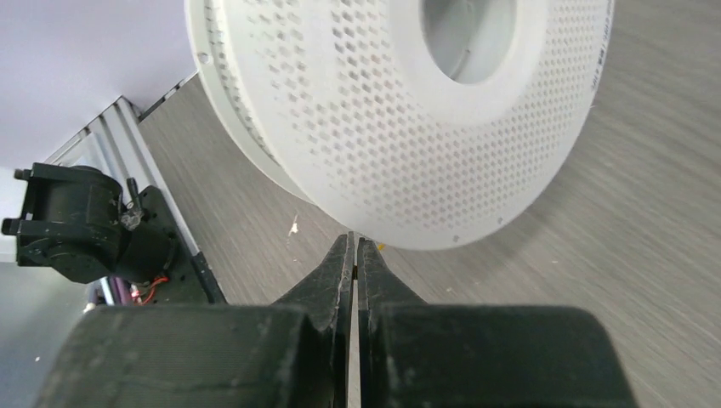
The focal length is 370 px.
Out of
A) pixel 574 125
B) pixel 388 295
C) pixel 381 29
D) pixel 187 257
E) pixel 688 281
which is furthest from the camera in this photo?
pixel 187 257

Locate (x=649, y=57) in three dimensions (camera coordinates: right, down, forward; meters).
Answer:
(0.256, -0.132, 0.324)

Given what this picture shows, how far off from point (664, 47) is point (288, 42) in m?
0.371

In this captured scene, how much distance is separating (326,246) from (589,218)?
9.01 inches

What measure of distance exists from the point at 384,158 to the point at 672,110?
30.7cm

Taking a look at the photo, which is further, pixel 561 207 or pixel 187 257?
pixel 187 257

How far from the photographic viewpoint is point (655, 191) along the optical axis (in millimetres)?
282

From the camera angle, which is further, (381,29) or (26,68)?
(26,68)

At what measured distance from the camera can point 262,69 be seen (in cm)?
11.0

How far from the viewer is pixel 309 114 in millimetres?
117

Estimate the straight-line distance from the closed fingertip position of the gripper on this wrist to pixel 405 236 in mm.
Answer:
21

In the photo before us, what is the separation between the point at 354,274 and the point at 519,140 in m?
0.107

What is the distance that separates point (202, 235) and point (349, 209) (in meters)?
0.334

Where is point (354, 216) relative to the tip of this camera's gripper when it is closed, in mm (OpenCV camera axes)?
(0, -13, -14)

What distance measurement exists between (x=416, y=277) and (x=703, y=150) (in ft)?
0.804

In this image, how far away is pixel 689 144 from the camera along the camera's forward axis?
0.287 meters

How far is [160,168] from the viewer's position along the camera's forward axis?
484 mm

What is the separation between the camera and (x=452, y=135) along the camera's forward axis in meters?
0.144

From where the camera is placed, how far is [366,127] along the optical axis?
125 mm

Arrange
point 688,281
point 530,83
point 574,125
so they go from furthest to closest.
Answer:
1. point 688,281
2. point 574,125
3. point 530,83

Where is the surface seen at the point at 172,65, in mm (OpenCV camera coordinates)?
(-308, -226, 589)

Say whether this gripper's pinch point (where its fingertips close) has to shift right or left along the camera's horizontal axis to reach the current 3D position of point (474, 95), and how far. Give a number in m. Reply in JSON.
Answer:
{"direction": "right", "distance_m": 0.048}

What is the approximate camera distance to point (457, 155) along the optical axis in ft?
0.487

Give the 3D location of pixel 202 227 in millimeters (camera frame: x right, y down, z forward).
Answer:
(-183, 25, 420)

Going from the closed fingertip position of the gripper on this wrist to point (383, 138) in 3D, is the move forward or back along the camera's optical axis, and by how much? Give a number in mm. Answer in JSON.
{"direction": "back", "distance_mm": 20}

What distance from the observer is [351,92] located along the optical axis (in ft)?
0.394

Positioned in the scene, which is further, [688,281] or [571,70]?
[688,281]
